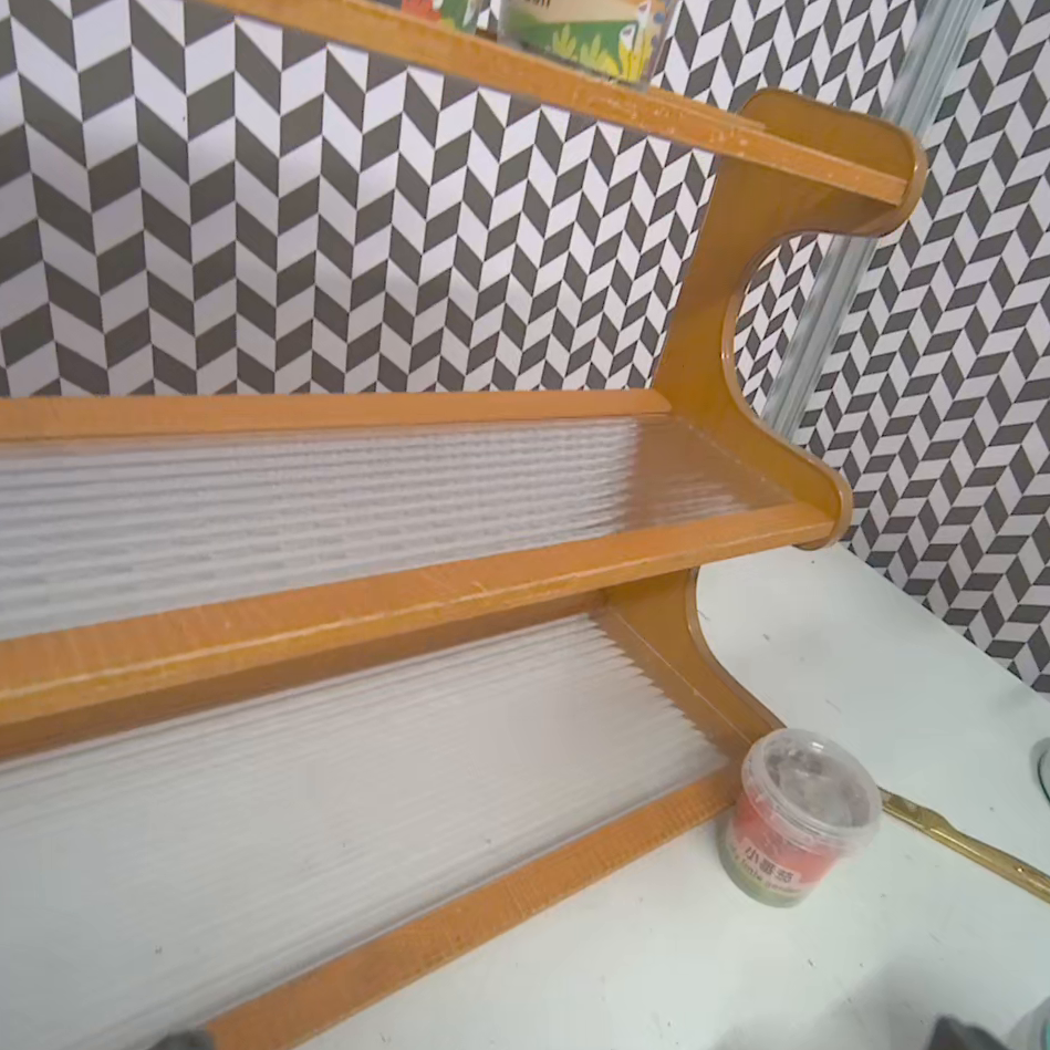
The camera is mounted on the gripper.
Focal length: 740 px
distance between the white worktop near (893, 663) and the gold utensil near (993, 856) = 19 cm
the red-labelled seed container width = 9 cm
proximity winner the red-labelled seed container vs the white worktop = The red-labelled seed container
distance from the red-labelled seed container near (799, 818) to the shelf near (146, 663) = 29 cm
